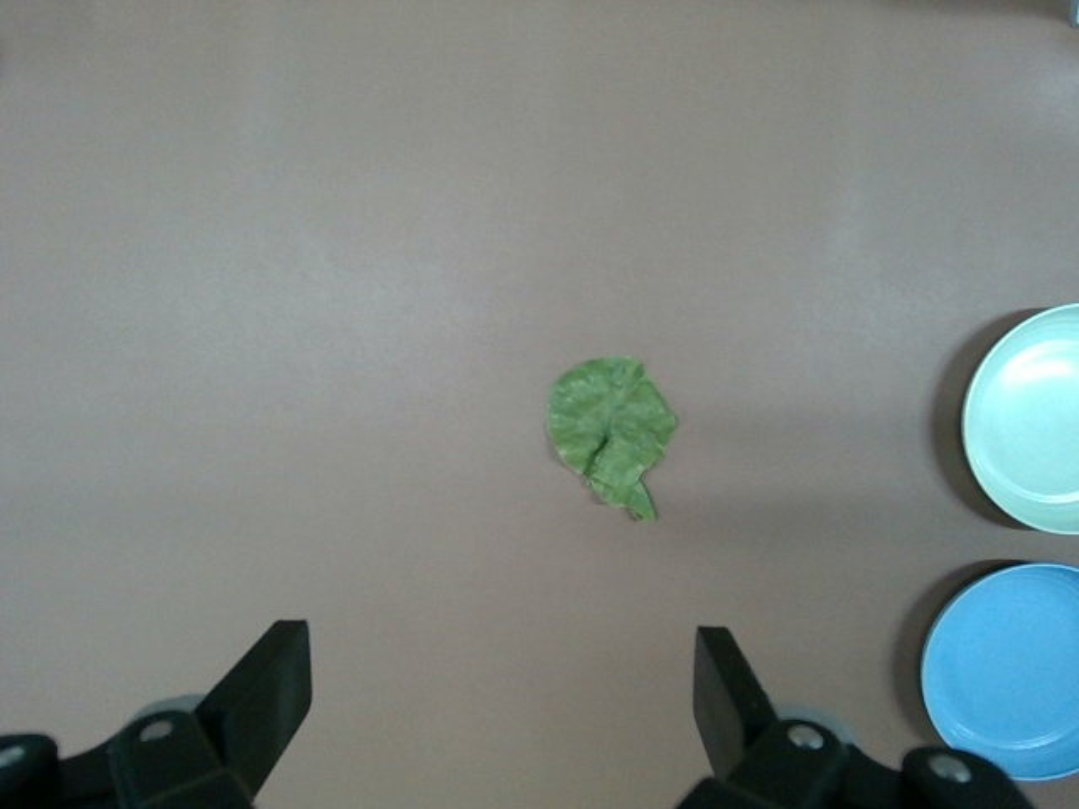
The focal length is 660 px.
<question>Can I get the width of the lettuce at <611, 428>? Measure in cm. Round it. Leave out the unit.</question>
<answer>11</answer>
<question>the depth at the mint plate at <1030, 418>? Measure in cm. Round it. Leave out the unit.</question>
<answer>57</answer>
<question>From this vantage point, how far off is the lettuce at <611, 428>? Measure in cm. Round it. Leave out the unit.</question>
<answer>57</answer>
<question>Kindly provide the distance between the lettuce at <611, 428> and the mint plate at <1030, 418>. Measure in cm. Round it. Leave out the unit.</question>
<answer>37</answer>
